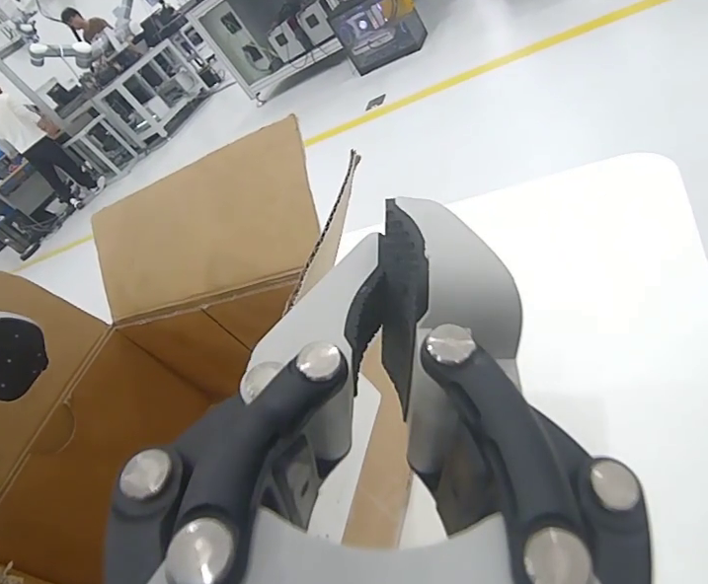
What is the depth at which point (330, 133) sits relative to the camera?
2.771 metres

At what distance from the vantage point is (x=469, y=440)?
0.079 meters

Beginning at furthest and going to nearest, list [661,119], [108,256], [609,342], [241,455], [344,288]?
[661,119] → [108,256] → [609,342] → [344,288] → [241,455]

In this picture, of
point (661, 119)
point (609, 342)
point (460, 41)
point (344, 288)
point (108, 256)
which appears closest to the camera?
point (344, 288)

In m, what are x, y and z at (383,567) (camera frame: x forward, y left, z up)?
(0.061, -0.003, -0.034)

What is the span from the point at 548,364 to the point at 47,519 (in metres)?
0.429

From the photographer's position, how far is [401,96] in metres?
2.526

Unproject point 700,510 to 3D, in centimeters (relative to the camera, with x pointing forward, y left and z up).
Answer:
(26.8, -20.1, -13.0)

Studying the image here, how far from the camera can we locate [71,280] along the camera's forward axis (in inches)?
130.31

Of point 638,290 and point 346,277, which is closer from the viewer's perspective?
point 346,277

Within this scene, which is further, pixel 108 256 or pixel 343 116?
pixel 343 116

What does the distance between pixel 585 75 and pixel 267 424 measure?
2.008 m

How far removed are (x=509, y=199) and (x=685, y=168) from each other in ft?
3.202

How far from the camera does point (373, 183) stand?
6.912 feet

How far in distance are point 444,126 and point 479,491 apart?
2.143 metres

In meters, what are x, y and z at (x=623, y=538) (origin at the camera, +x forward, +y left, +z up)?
(0.064, -0.036, -0.034)

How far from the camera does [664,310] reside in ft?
1.155

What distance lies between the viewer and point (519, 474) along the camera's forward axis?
0.222 feet

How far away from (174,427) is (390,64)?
294.2cm

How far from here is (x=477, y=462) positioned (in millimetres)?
77

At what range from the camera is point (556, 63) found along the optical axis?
6.040 feet

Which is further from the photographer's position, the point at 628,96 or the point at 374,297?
the point at 628,96

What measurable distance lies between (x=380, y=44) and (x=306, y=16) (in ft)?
2.749
